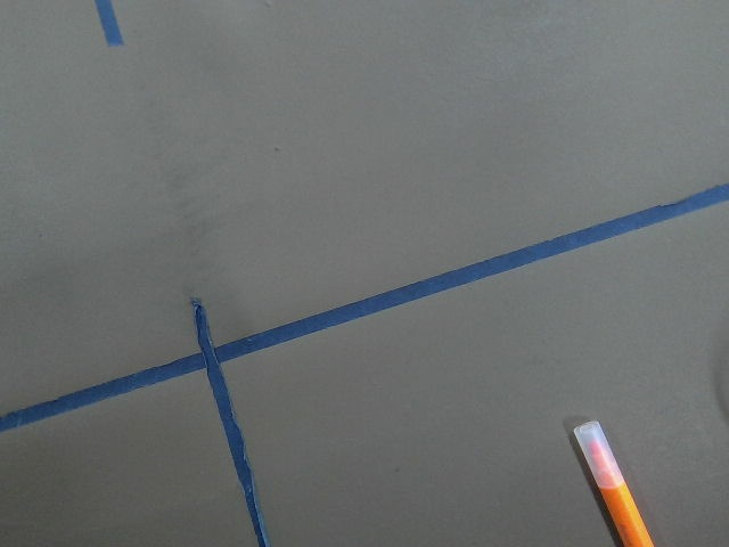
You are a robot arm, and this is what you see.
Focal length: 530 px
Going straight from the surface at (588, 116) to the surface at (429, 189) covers 109 millimeters.
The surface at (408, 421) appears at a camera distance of 324 millimeters.
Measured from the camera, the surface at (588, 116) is 330 millimeters away.
